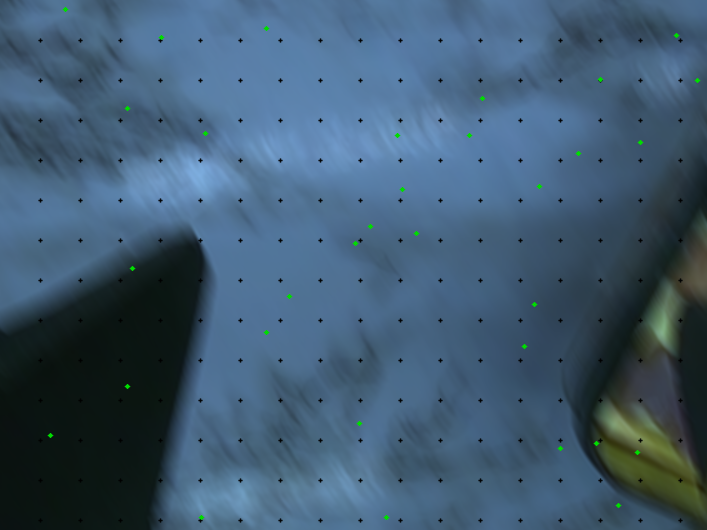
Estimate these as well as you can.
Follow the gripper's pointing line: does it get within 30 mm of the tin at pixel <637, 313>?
no
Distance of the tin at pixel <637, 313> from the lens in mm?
roughly 198 mm
